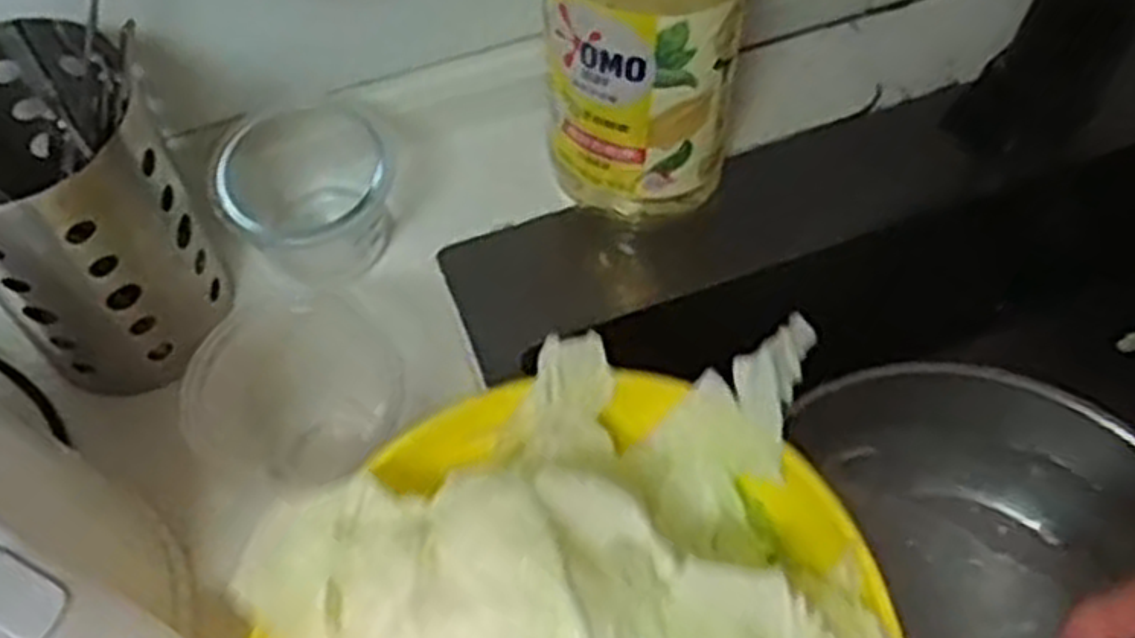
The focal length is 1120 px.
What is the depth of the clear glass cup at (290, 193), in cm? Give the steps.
Edge pixels: (210, 184), (391, 184)
Physical size: about 9.5 cm
Apparent size = 391 - 210 = 181 px
Depth = focal length * physical size / apparent size = 1120 * 9.5 / 181 = 58.8 cm
